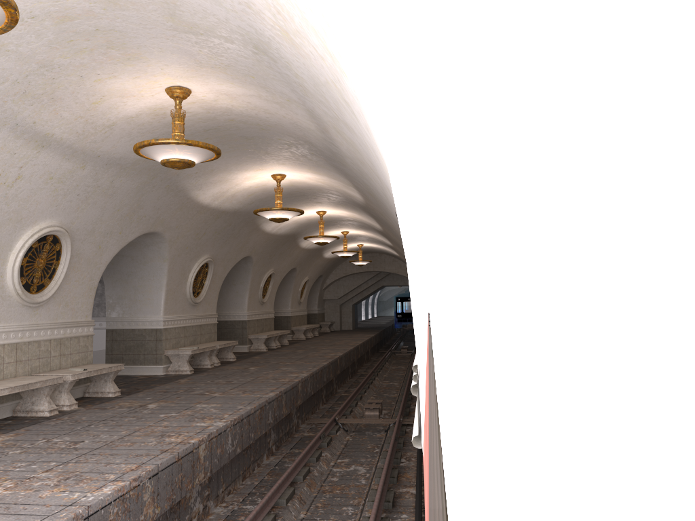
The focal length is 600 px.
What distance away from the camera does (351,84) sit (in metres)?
2.88

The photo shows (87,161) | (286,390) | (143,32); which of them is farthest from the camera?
(286,390)

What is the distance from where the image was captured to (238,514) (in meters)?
7.08

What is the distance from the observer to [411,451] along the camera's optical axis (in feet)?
32.7

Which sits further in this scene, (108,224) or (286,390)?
(286,390)

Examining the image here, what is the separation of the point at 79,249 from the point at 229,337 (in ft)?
31.9

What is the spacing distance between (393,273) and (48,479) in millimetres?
28622

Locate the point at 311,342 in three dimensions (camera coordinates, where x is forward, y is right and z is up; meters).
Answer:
(22.45, -1.35, -3.08)

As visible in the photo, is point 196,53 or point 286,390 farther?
point 286,390

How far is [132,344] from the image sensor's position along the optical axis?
42.1 feet

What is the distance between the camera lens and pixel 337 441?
432 inches

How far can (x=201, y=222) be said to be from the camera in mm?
12908

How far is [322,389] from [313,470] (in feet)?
19.2

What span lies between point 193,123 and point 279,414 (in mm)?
4819

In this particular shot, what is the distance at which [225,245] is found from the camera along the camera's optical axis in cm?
1511

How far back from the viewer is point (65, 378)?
8.47 m

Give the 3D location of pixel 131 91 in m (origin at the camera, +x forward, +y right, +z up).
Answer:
(7.06, -2.54, 1.98)

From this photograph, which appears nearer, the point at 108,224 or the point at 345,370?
the point at 108,224

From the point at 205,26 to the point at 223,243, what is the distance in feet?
33.0

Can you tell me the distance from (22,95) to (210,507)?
5.06m

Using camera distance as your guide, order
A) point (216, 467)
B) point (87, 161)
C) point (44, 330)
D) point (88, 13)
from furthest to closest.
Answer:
point (44, 330)
point (87, 161)
point (216, 467)
point (88, 13)

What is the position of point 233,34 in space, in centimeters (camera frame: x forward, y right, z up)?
(508, -96, 191)

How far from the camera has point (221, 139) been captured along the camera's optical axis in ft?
30.5
